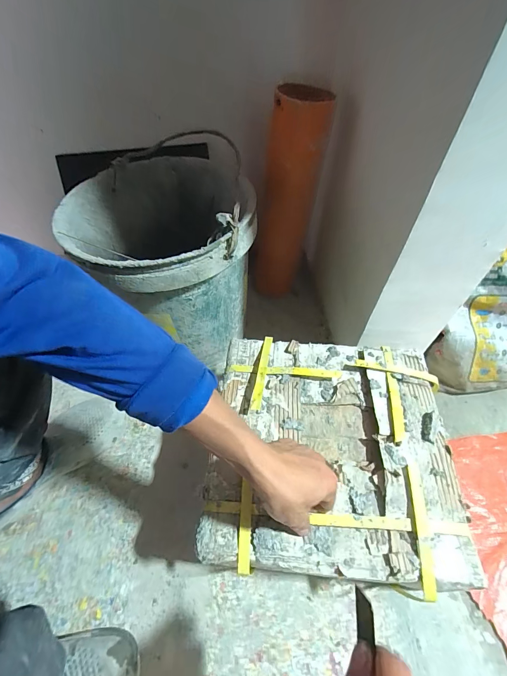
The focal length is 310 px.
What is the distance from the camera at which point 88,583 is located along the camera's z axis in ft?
1.490

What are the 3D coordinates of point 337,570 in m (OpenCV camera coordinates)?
(0.092, 0.252, 0.335)

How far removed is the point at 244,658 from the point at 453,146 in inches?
25.56

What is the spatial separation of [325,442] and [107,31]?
24.03 inches

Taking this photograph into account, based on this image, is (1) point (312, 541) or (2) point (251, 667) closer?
(1) point (312, 541)

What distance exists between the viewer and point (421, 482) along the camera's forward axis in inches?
14.57

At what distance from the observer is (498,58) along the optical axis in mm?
252

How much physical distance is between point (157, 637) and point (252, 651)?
0.426 ft

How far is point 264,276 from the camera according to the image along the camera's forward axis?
0.840 m

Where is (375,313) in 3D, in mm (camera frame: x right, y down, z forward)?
(203, -40, 514)

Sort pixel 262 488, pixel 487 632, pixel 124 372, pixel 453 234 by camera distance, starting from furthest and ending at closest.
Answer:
pixel 487 632, pixel 453 234, pixel 262 488, pixel 124 372

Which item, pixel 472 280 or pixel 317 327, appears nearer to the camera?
pixel 472 280

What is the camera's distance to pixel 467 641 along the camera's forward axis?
1.338ft

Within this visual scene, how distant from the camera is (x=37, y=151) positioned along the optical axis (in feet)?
2.365

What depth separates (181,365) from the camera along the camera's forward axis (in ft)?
0.823

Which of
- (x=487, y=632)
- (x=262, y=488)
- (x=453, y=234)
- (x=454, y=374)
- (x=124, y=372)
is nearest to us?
(x=124, y=372)

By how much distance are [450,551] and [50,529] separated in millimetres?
570

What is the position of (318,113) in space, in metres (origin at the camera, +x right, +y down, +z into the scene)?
(0.105, -0.364, 0.500)

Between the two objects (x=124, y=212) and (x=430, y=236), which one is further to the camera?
(x=124, y=212)

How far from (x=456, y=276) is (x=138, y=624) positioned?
664 millimetres

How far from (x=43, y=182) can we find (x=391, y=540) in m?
1.023

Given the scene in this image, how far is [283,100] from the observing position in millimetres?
492

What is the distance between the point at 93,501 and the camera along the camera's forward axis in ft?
1.706
